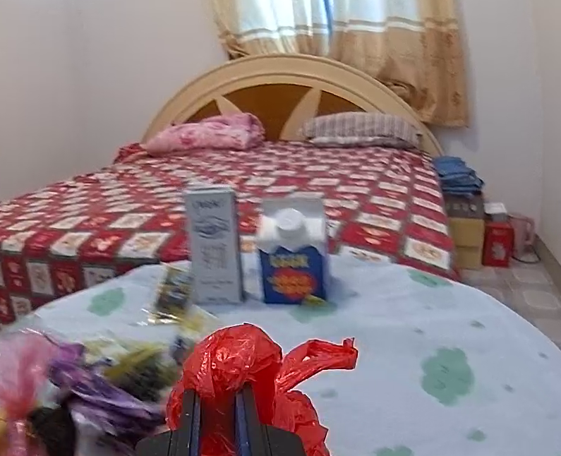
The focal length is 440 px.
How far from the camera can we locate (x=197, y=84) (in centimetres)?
274.8

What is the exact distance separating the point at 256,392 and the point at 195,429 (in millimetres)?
29

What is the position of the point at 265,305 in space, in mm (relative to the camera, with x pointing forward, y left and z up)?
(477, 16, -85)

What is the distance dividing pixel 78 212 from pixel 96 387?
3.209ft

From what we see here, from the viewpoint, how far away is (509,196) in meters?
2.38

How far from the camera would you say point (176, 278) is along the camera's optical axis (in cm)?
51.6

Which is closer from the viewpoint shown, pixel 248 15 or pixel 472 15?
pixel 472 15

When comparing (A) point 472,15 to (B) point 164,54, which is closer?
(A) point 472,15

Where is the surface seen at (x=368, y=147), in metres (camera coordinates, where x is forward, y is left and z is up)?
(2.159, -0.450, 0.412)

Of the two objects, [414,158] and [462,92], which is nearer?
[414,158]

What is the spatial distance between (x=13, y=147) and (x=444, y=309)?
2.83 m

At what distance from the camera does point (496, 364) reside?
327 millimetres

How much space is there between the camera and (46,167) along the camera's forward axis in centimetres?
272.3

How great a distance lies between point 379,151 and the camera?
6.532 ft

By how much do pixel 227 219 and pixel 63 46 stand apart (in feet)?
10.17

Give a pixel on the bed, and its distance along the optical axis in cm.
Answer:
(147, 223), 84.6 cm

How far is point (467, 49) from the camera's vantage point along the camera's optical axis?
7.318 ft

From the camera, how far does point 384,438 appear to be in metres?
0.26
